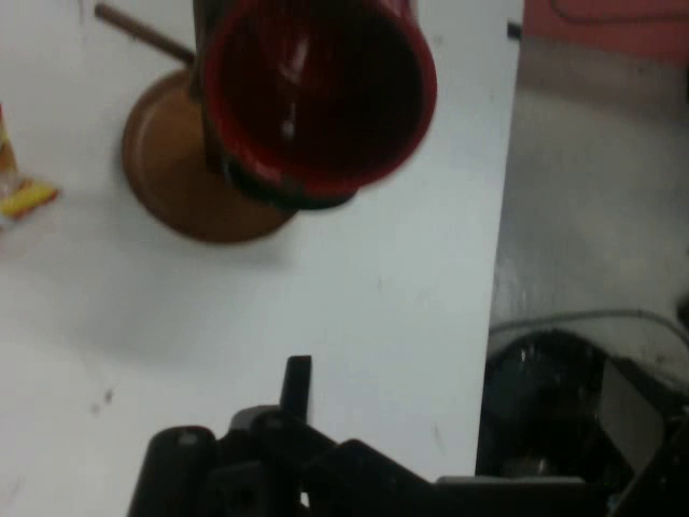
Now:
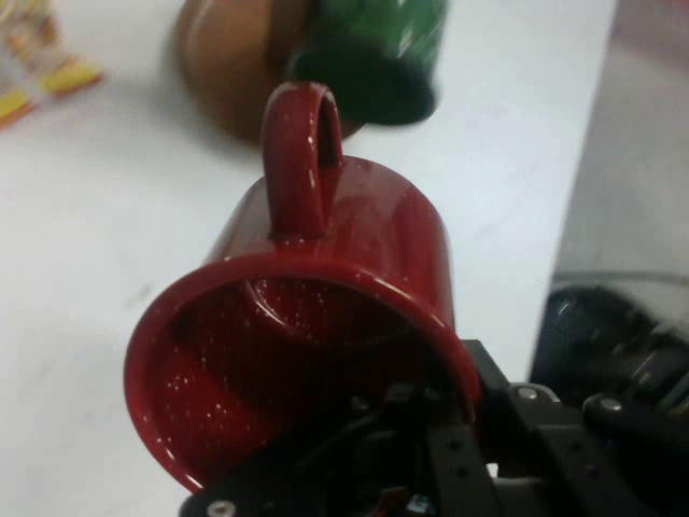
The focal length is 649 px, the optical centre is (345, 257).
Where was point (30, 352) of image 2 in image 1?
[5, 459]
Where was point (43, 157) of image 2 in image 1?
[6, 274]
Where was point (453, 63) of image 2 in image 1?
hidden
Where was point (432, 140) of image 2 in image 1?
[365, 218]
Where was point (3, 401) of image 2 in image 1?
out of view
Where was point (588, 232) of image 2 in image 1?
[540, 278]
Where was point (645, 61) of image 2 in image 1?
[571, 116]
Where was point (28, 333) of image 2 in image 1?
[2, 441]
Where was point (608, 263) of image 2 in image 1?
[563, 306]
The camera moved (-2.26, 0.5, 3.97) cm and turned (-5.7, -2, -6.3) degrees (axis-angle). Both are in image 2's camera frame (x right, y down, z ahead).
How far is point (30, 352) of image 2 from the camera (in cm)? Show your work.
In image 1: (5, 459)
Lens distortion: small
With the camera's turn undone = (5, 459) rotated by (5.7, 2, 6.3) degrees = (25, 352)
Shift in x = 25 - 30 = -5 px, too small to triangulate
Estimated depth ≈ 41.9 cm
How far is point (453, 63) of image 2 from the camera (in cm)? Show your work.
In image 1: hidden, so can't triangulate
Estimated depth ≈ 48.9 cm
